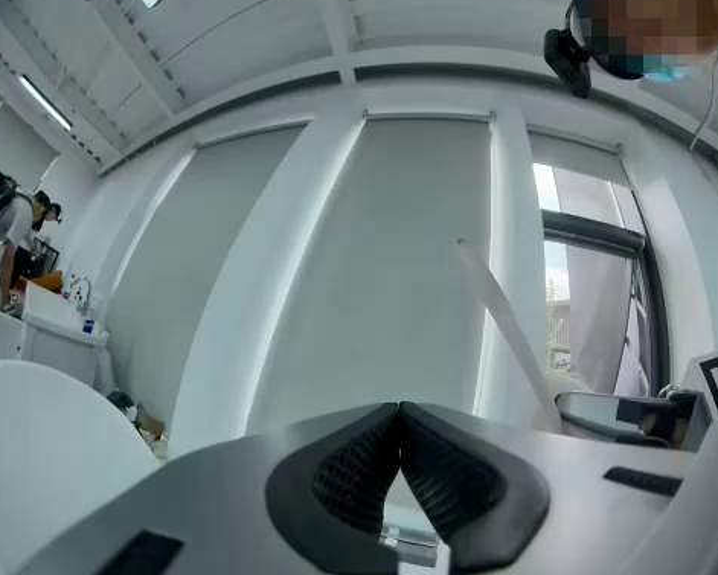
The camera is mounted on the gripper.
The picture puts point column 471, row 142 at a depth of 1.11 meters.
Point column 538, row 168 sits 1.05 meters from the camera.
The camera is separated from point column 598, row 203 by 0.89 meters.
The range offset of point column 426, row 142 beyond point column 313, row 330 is 0.27 meters.
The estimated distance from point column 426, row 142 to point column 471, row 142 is 0.27 meters.
